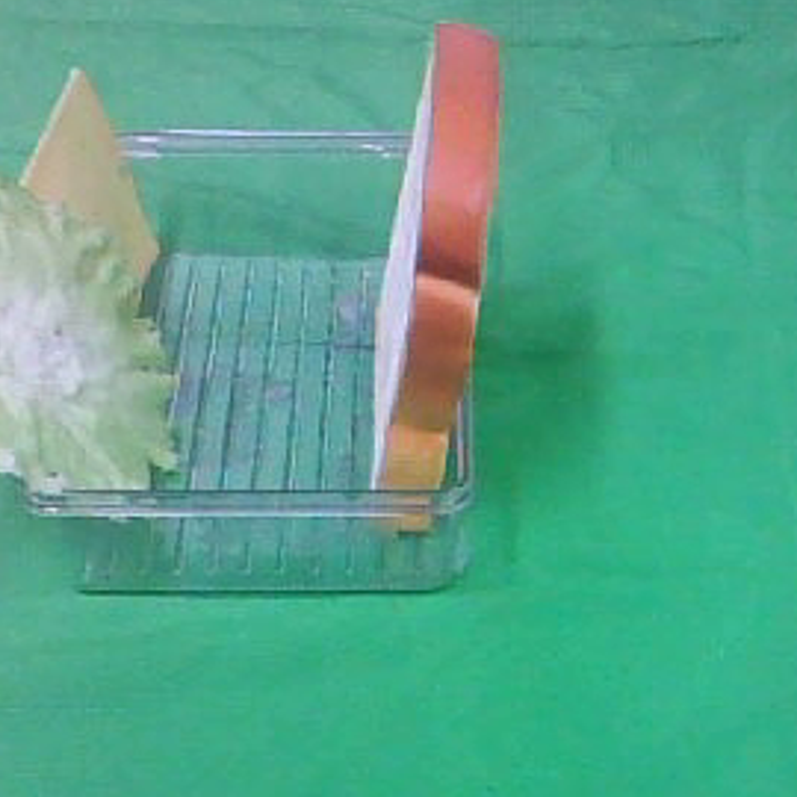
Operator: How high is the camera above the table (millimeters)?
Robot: 347
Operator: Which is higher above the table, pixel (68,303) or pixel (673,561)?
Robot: pixel (68,303)
